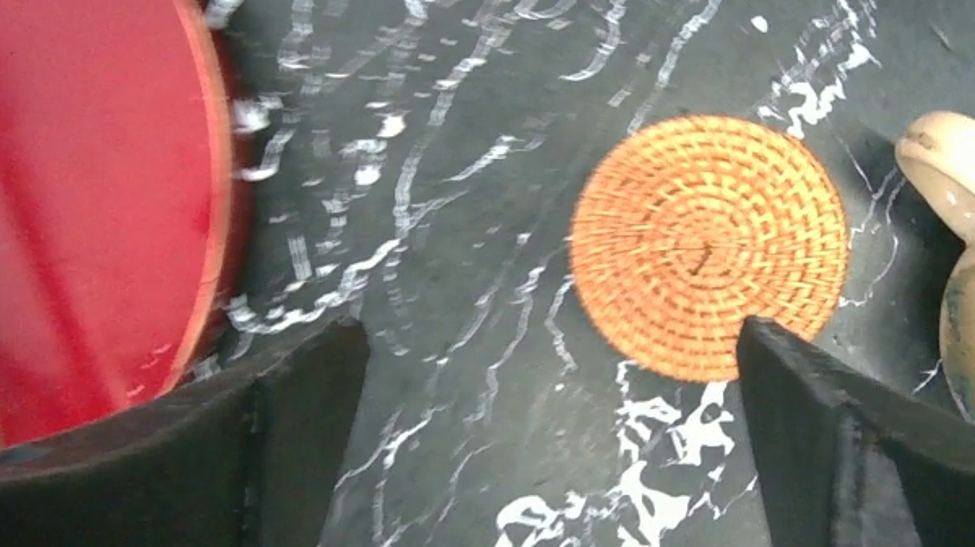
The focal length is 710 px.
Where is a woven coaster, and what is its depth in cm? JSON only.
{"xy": [710, 219], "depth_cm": 25.7}
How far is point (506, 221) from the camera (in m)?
0.274
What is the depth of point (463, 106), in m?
0.276
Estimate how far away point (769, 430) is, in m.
0.125
